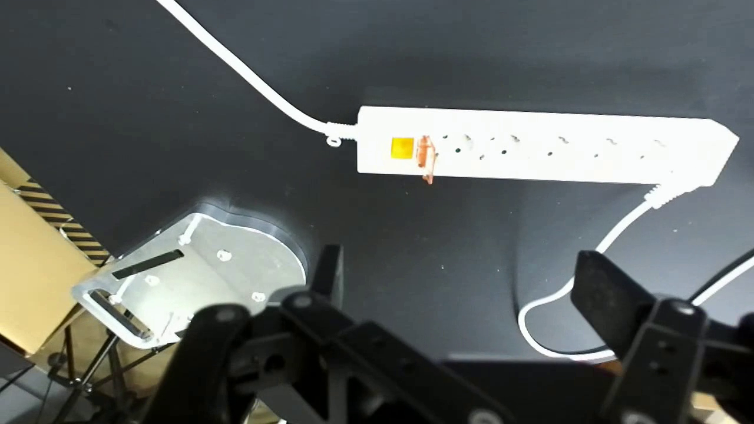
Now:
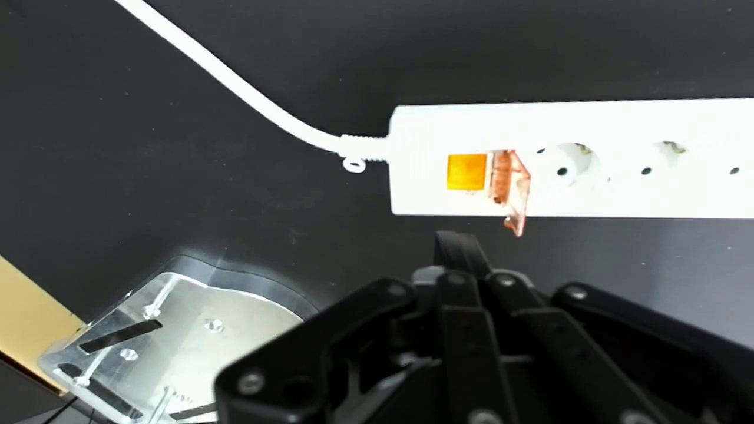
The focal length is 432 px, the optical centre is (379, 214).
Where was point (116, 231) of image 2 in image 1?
[155, 183]
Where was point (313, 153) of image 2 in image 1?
[307, 132]
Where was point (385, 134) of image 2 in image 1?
[354, 123]
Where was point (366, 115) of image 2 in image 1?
[342, 110]
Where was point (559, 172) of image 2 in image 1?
[456, 150]
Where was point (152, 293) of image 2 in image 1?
[182, 228]
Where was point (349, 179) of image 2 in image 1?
[330, 150]
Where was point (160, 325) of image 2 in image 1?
[182, 255]
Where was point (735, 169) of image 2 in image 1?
[550, 153]
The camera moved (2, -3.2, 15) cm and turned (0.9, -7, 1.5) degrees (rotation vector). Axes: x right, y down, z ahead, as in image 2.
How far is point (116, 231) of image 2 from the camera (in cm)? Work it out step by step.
Match in image 1: (155, 183)
Lens distortion: small
Corrected for the turn = (155, 183) rotated by (-0.9, 7, -1.5) degrees = (218, 196)
Disparity in x = 218 - 116 = 102 px
Pixels from centre = 218 - 379 = -161 px
Depth = (focal length × move right - pixels from centre × move ahead) / disparity = (432 × 2 - (-161) × 15) / 102 = (864 - (-2415)) / 102 = 3279 / 102 = 32.1 cm
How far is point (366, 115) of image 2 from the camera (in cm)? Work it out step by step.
Match in image 1: (342, 110)
Lens distortion: small
Corrected for the turn = (342, 110) rotated by (-0.9, 7, -1.5) degrees = (392, 118)
Disparity in x = 392 - 366 = 26 px
Pixels from centre = 392 - 379 = 13 px
Depth = (focal length × move right - pixels from centre × move ahead) / disparity = (432 × 2 - 13 × 15) / 26 = (864 - 195) / 26 = 669 / 26 = 25.7 cm
